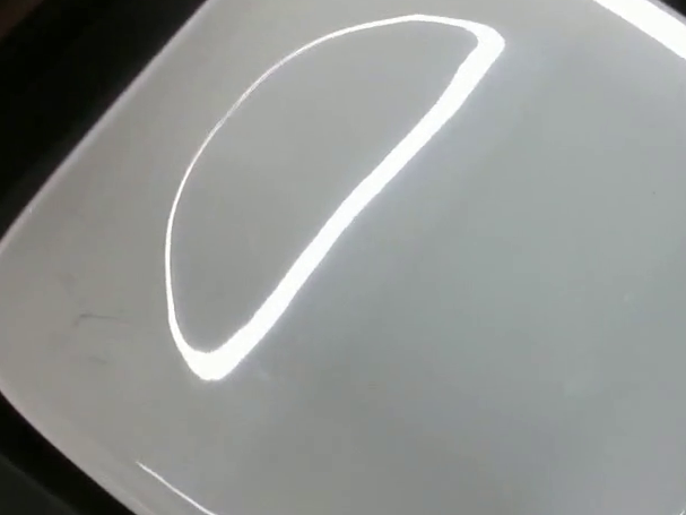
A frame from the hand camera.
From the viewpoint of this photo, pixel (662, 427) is 0.316 m away.
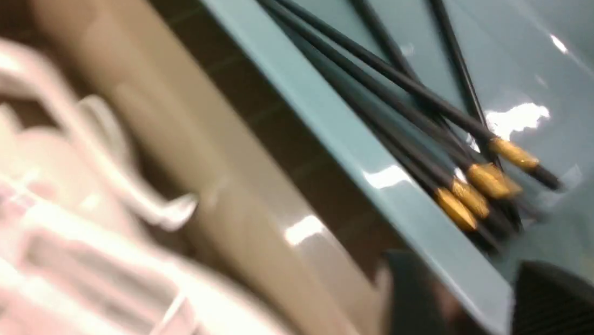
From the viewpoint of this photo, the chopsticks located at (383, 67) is 0.263 m away.
